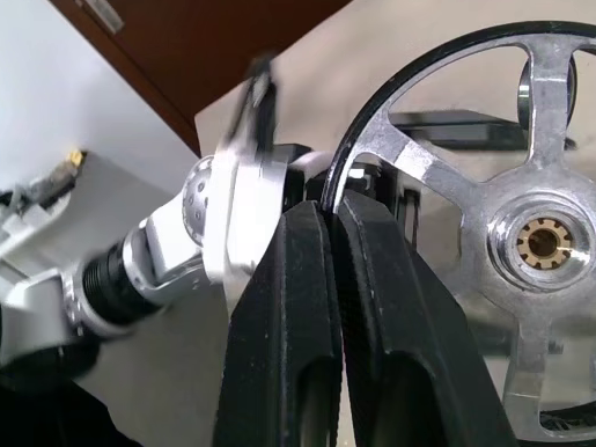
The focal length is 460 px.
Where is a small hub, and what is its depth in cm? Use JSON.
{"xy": [545, 239], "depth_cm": 9.6}
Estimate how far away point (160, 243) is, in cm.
29.4
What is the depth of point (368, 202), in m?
0.086
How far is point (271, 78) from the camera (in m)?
0.182
